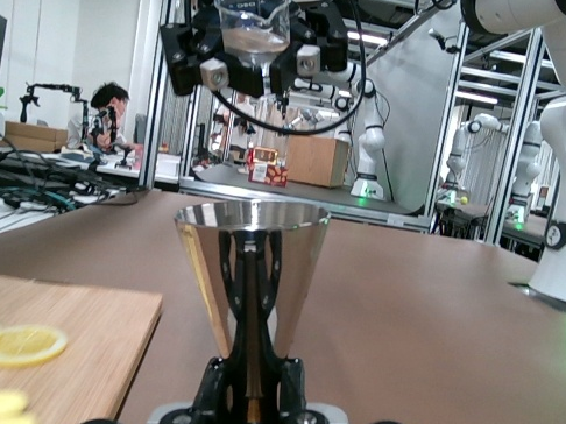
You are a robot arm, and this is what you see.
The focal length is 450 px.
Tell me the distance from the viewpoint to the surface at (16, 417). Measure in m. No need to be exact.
0.25

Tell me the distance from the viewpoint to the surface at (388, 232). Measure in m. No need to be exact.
1.44

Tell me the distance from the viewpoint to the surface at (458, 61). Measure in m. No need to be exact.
2.08

